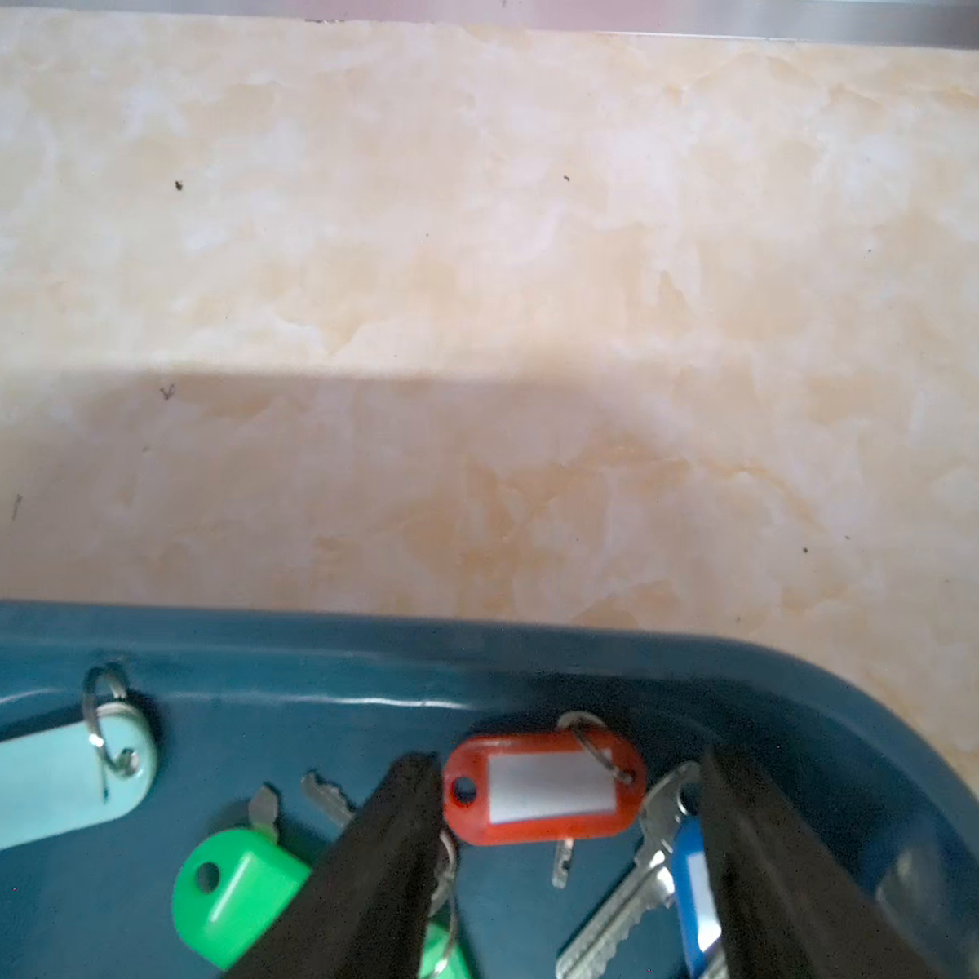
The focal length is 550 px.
For the fingers to line up with the red tag at (542,789), the hand should shift 0.6cm left.
To bring the tool in line with the pale teal tag at (48,786), nudge it left.
The remaining forward travel before the fingers are even with the pale teal tag at (48,786) is 2.2cm.
Measured along the approach axis, the fingertips are short of the red tag at (542,789) by 2.0cm.
